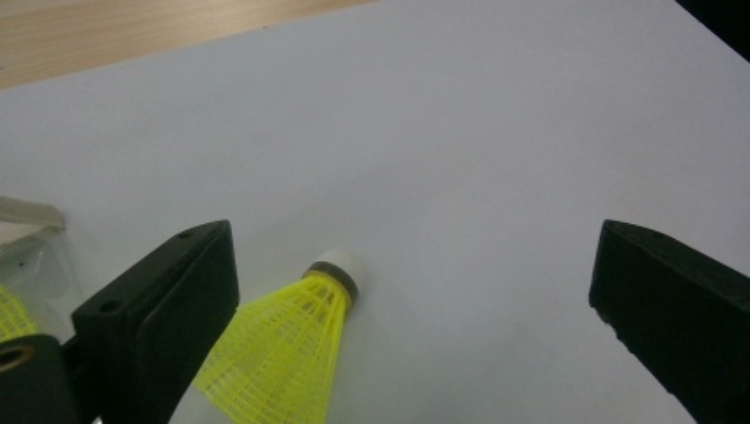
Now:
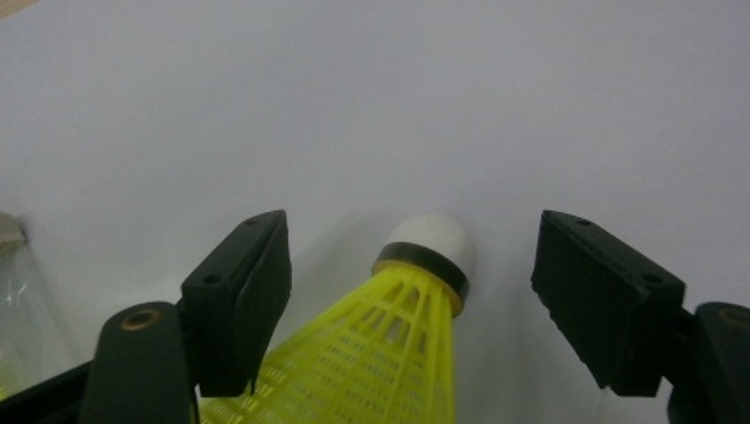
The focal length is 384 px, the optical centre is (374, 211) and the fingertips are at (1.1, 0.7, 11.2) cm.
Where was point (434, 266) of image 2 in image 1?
[340, 278]
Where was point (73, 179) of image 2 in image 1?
[105, 191]
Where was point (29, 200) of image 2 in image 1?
[70, 201]
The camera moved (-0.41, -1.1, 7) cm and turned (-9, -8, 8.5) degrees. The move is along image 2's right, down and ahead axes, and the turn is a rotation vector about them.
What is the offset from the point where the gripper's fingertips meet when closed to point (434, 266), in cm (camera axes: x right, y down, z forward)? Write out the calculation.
Match in image 1: (340, 278)
Lens distortion: small
With the camera's turn undone = (340, 278) rotated by (9, 8, -8.5) degrees = (399, 217)
Parallax in y = 217 - 266 = -49 px
Pixels from centre = 217 - 211 = 6 px
Depth = (focal length * move down - pixels from centre * move ahead) / parallax = (384 * (-1.1) - 6 * 7) / (-49) = (-422.4 - 42) / (-49) = -464.4 / (-49) = 9.5 cm
Right of the camera = (x - centre x) * depth / focal length = (434 - 374) * 9.5 / 384 = 1.5 cm
Down from the camera = (y - centre y) * depth / focal length = (266 - 211) * 9.5 / 384 = 1.4 cm
From the fingertips = (right, down, depth) - fingertips = (1.5, 1.4, 9.5) - (1.1, 0.7, 11.2) = (0.4, 0.7, -1.7) cm
Between the fingers? yes
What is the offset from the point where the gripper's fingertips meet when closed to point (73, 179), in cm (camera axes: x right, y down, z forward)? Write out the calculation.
Match in image 1: (105, 191)
Lens distortion: small
With the camera's turn undone = (105, 191) rotated by (9, 8, -8.5) degrees = (171, 168)
Parallax in x = 171 - 73 = 98 px
Pixels from centre = 171 - 374 = -203 px
Depth = (focal length * move right - pixels from centre * move ahead) / parallax = (384 * (-0.41) - (-203) * 7) / 98 = (-157.44 - (-1421)) / 98 = 1263.56 / 98 = 12.9 cm
Right of the camera = (x - centre x) * depth / focal length = (73 - 374) * 12.9 / 384 = -10.1 cm
Down from the camera = (y - centre y) * depth / focal length = (179 - 211) * 12.9 / 384 = -1.1 cm
From the fingertips = (right, down, depth) - fingertips = (-10.1, -1.1, 12.9) - (1.1, 0.7, 11.2) = (-11.2, -1.8, 1.7) cm
Between the fingers? no
